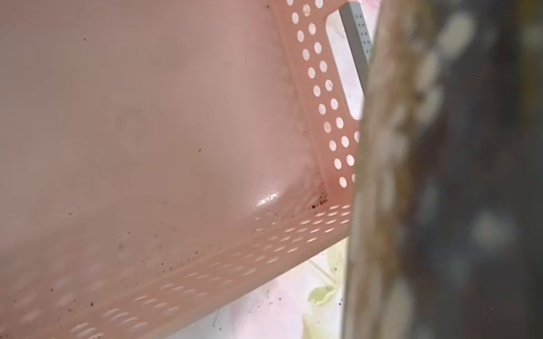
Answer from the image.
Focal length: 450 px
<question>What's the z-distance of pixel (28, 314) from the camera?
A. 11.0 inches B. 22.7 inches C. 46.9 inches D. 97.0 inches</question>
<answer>A. 11.0 inches</answer>
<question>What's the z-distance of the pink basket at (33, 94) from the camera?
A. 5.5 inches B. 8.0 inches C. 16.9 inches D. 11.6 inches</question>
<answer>D. 11.6 inches</answer>
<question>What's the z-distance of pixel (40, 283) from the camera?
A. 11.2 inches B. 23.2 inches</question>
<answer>A. 11.2 inches</answer>
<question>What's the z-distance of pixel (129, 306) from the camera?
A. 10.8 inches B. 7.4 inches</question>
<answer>A. 10.8 inches</answer>
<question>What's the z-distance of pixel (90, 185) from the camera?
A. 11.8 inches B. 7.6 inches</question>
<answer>A. 11.8 inches</answer>
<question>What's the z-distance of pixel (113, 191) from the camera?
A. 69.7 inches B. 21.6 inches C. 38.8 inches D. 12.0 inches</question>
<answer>D. 12.0 inches</answer>
